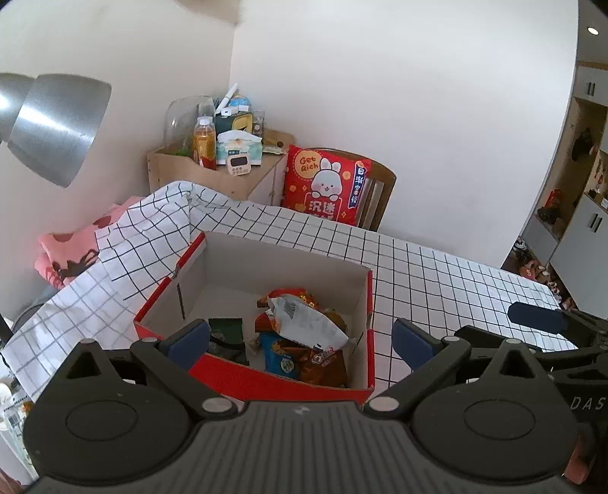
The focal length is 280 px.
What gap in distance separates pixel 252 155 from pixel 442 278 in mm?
687

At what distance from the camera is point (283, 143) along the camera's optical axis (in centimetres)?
118.5

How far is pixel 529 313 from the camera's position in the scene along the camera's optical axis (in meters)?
0.175

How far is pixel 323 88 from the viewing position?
109.6 centimetres

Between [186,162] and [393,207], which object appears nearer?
[186,162]

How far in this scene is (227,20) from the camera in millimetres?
876

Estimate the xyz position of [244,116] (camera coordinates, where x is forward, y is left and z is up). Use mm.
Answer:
(998, 220, 532)

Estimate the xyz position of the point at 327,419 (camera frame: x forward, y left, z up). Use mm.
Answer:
(55, -6, -37)

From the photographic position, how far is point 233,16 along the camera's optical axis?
35.67 inches

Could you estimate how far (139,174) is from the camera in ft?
2.445

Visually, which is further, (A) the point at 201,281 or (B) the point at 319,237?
(B) the point at 319,237

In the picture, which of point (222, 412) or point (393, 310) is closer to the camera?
point (222, 412)

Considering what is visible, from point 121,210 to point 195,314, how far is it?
41.9cm

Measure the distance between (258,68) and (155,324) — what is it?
1194 mm

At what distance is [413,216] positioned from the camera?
4.394 ft

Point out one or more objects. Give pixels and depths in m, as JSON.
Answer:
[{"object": "checked cloth", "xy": [456, 274], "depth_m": 0.646}, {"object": "red box", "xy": [266, 380], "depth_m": 0.277}]

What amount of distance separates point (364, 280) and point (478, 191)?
1.126 meters

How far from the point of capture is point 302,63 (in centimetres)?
104.2
